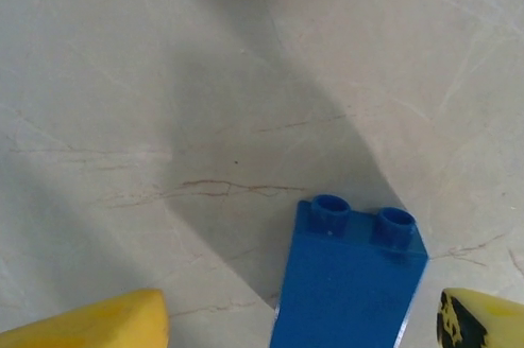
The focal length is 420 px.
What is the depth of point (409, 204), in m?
0.107
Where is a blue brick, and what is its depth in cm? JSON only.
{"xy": [348, 286], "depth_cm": 10.0}
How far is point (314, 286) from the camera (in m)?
0.100
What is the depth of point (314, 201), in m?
0.100
